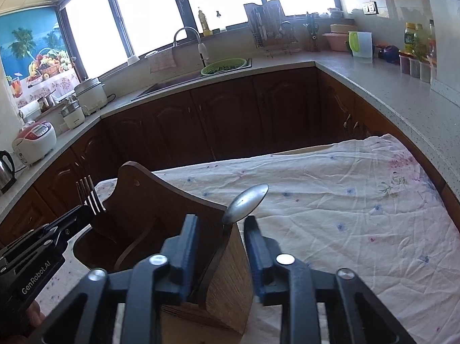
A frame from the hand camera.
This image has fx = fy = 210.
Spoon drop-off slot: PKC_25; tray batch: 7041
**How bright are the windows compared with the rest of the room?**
Much brighter, nearly washed out.

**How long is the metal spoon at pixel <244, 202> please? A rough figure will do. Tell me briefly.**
Best guess, 35 millimetres.

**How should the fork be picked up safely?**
Grip it by the handle and keep the prongs pointed away from people.

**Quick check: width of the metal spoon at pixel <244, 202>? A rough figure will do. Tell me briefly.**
13 millimetres wide.

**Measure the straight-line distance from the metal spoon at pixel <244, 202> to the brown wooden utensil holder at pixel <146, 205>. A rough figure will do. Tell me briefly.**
About 84 millimetres apart.

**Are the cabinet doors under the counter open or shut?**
They look shut.

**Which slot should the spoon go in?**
The spoon should go in slot PKC_25.

